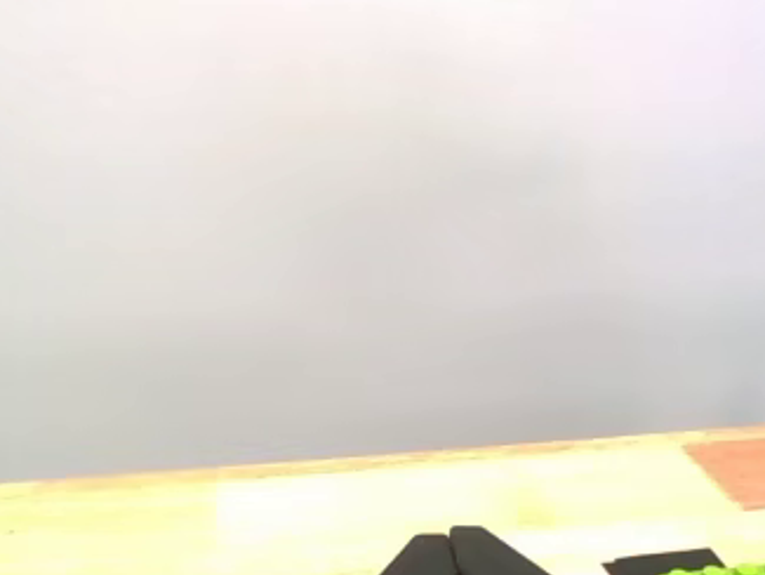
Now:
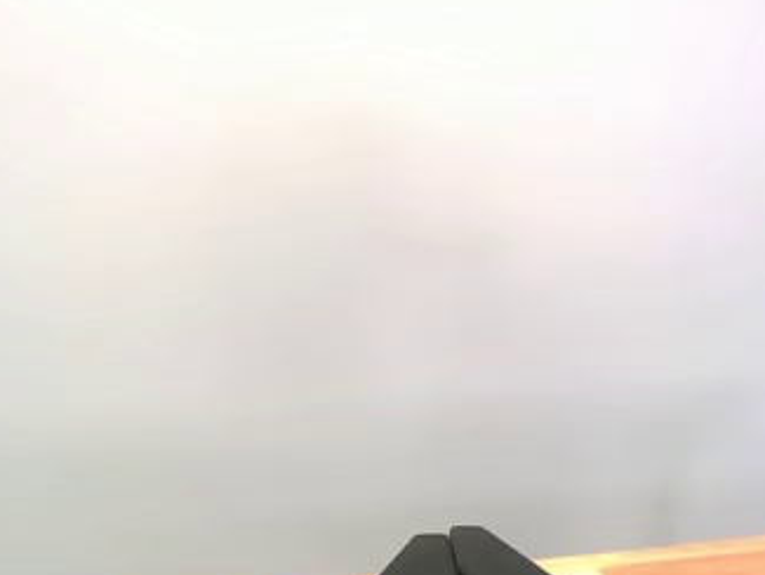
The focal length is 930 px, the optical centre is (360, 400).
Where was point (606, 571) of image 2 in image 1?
[689, 448]
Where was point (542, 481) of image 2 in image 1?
[616, 386]
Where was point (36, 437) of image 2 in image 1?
[103, 335]
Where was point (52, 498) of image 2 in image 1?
[121, 397]
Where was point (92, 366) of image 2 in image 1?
[158, 263]
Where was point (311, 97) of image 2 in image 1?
out of view
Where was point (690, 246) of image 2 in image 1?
out of view
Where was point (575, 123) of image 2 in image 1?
[659, 2]
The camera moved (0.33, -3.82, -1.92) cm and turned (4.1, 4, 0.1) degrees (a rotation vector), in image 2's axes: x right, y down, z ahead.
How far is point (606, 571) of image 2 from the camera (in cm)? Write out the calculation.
Match in image 1: (689, 448)
Lens distortion: small
With the camera's turn undone = (689, 448) rotated by (-4.1, -4, -0.1) degrees = (619, 513)
Parallax in y = 513 - 571 = -58 px
Pixels from centre = 513 - 400 = 113 px
Depth = (focal length * move down - pixels from centre * move ahead) / parallax = (930 * (-3.82) - 113 * (-1.92)) / (-58) = (-3552.6 - (-216.96)) / (-58) = -3335.64 / (-58) = 57.5 cm
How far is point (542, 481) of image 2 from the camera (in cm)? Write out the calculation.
Match in image 1: (616, 386)
Lens distortion: small
With the camera's turn undone = (616, 386) rotated by (-4.1, -4, -0.1) degrees = (548, 452)
Parallax in y = 452 - 481 = -29 px
Pixels from centre = 452 - 400 = 52 px
Depth = (focal length * move down - pixels from centre * move ahead) / parallax = (930 * (-3.82) - 52 * (-1.92)) / (-29) = (-3552.6 - (-99.84)) / (-29) = -3452.76 / (-29) = 119.1 cm
